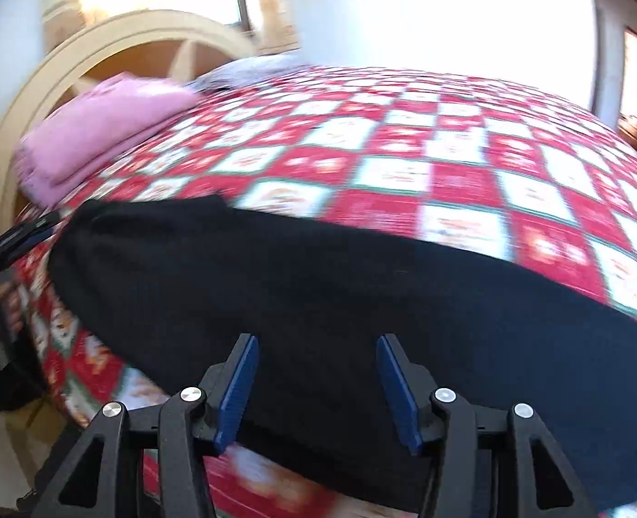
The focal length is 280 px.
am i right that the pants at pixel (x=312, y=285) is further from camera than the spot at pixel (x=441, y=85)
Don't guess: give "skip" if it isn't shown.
no
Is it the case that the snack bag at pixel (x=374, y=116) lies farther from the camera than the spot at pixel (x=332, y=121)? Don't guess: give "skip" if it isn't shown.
skip
